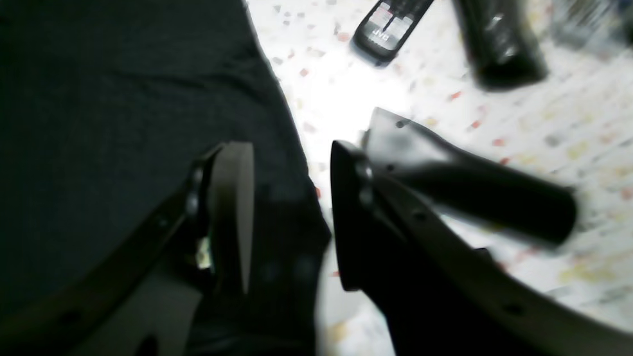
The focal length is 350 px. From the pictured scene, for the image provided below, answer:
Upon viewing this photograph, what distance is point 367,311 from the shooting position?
0.878ft

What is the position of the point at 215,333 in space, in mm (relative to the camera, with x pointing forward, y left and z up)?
(233, 68, -105)

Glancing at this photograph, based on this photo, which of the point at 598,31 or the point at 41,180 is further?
the point at 598,31

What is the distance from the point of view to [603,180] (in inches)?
14.98

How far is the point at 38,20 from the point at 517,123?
46.6 cm

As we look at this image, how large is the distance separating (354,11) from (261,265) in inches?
11.58

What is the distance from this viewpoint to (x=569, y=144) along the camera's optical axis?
1.288 ft

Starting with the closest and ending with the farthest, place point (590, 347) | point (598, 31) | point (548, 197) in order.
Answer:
point (590, 347) < point (548, 197) < point (598, 31)

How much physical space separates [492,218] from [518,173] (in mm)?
47

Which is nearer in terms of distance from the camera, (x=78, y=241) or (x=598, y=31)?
(x=78, y=241)

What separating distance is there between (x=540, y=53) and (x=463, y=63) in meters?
0.12

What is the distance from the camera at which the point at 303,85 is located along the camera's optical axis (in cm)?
33.4

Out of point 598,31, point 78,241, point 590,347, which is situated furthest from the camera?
point 598,31

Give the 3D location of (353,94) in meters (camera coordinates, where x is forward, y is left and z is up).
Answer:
(0.346, -0.035, 0.081)

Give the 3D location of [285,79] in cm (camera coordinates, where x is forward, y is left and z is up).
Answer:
(33.0, 3.0, 9.3)

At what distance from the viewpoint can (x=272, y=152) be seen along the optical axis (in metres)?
0.29

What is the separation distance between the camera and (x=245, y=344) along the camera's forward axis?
23.6 centimetres

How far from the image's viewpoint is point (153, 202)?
0.833 ft

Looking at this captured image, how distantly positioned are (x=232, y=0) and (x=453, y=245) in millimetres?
352

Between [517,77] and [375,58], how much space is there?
16.0 cm

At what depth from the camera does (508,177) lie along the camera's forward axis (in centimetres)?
31.8

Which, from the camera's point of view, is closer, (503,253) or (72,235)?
(72,235)

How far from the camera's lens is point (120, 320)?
0.06m
